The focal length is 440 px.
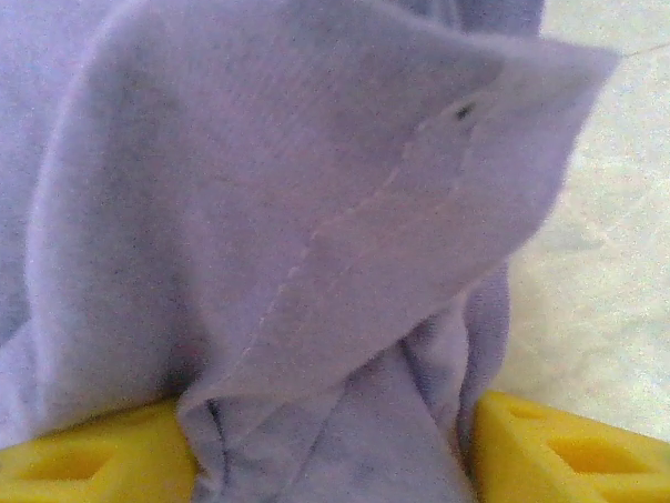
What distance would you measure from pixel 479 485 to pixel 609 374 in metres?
0.034

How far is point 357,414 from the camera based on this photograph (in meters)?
0.079

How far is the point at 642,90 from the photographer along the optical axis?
0.073 meters

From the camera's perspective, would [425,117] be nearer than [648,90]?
Yes

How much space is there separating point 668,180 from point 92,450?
4.25 inches

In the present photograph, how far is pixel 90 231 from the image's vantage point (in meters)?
0.060

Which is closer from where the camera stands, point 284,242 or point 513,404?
point 284,242

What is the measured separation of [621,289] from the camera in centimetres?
8.3

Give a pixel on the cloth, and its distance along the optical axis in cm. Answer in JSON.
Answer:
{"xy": [306, 204], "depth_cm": 5.8}

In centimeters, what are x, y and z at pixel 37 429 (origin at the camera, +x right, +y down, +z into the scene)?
(-4.9, 2.9, 6.9)

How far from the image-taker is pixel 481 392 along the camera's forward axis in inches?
3.38

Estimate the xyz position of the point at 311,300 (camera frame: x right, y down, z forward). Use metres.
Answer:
(-0.004, 0.007, 0.064)

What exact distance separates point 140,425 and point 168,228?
0.119ft

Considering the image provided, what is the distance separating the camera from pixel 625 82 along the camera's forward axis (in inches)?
2.91

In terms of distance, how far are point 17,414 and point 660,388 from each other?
0.120m

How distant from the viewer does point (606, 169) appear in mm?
77

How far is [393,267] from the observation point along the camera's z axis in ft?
0.211
